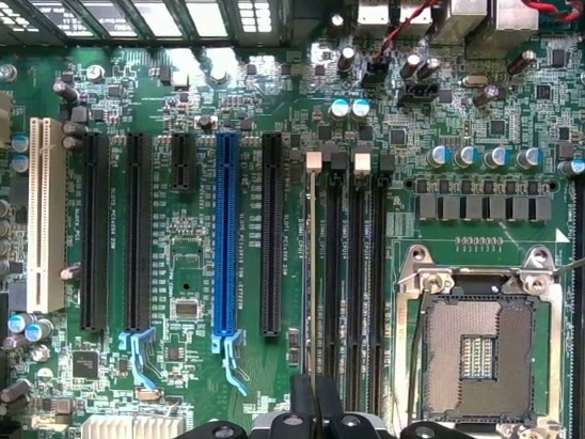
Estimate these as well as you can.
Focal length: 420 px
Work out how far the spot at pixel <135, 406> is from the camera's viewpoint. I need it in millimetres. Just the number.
192

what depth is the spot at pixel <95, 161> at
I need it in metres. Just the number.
0.189

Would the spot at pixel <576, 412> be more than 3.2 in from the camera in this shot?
yep

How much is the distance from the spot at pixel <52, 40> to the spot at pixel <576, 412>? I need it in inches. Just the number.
11.7

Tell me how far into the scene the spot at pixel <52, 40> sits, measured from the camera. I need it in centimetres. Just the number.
19.0

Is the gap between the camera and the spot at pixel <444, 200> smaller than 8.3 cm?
nope

